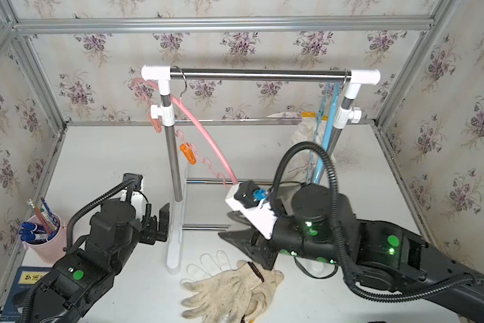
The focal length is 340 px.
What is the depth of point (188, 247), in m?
0.923
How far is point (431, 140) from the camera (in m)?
1.031
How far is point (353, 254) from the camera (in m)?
0.452
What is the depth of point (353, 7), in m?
0.973
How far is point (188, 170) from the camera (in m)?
1.073
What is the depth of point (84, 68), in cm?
110.8
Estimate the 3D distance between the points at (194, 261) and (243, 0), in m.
0.737
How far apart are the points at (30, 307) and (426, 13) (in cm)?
118.3
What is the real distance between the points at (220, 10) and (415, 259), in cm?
80.1
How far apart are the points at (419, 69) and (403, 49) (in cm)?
8.4
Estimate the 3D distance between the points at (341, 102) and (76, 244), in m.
0.560
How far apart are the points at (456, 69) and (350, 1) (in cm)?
34.6
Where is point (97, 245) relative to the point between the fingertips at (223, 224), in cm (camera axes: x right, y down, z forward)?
-20.2, 2.0, -6.1
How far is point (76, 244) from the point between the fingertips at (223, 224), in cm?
25.0
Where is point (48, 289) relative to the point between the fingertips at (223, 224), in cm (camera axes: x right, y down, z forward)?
-26.1, 7.5, -10.2
